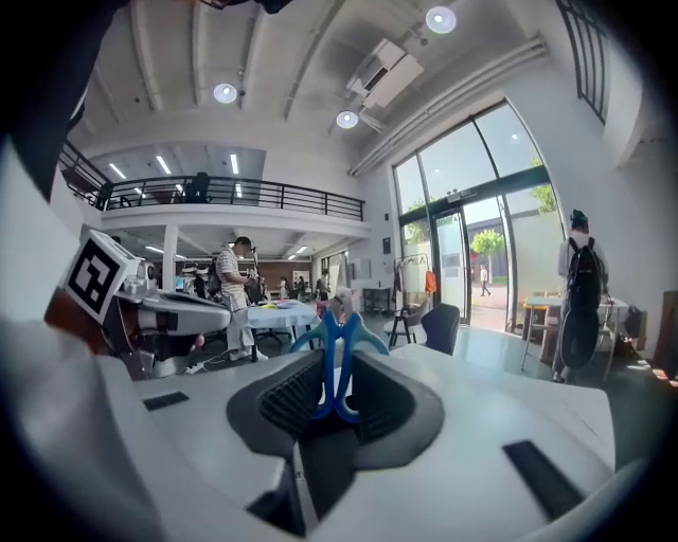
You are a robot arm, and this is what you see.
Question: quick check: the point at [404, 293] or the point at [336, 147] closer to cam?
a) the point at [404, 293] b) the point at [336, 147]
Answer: a) the point at [404, 293]

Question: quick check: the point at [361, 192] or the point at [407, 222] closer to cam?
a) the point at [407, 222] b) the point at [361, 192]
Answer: a) the point at [407, 222]

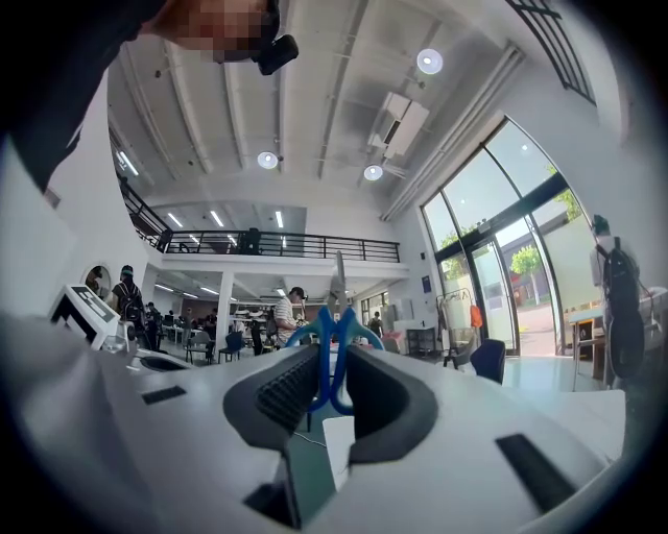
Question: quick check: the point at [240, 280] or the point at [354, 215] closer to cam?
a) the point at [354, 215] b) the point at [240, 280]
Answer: b) the point at [240, 280]

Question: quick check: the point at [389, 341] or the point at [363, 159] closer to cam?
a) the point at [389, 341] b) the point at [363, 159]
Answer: a) the point at [389, 341]

